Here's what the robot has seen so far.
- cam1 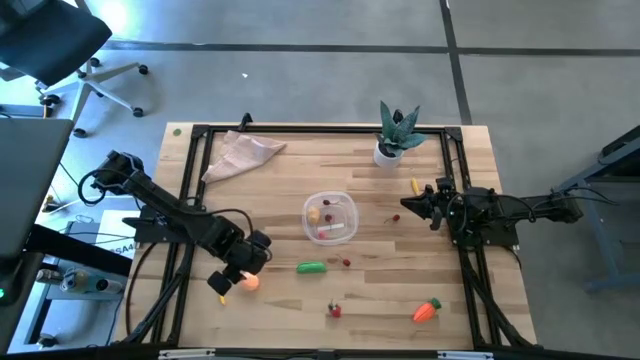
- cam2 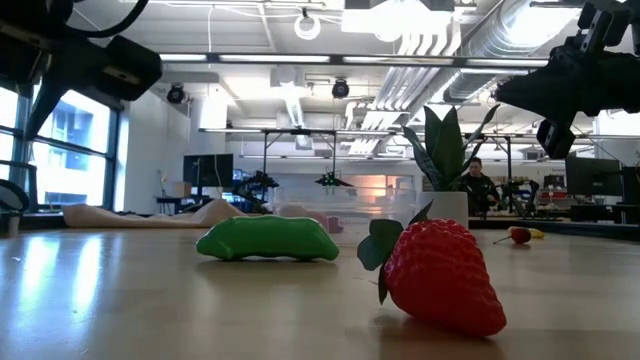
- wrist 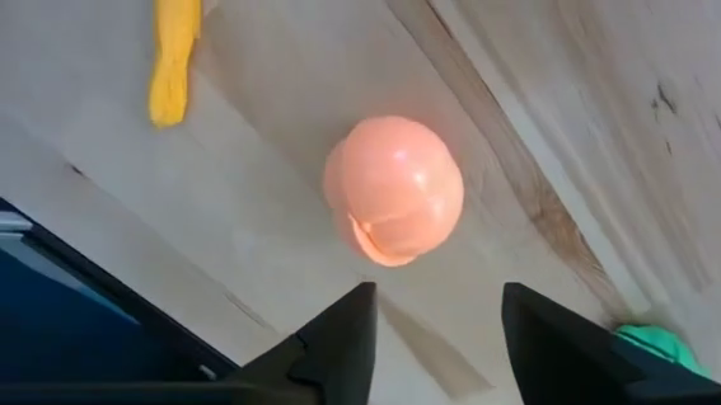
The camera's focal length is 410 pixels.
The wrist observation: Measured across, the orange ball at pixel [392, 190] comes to 4.8 centimeters.
